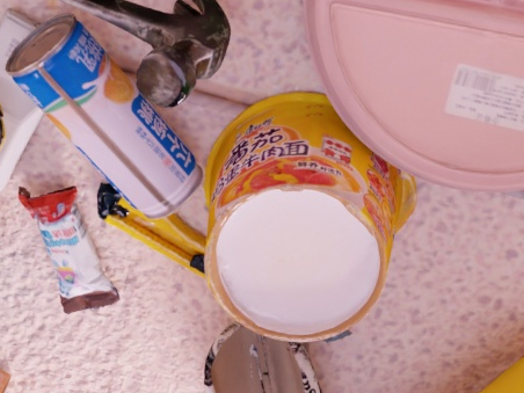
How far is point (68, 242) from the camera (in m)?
0.725
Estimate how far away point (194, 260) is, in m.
0.737
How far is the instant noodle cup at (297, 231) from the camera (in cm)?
66.9
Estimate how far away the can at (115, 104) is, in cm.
66.3
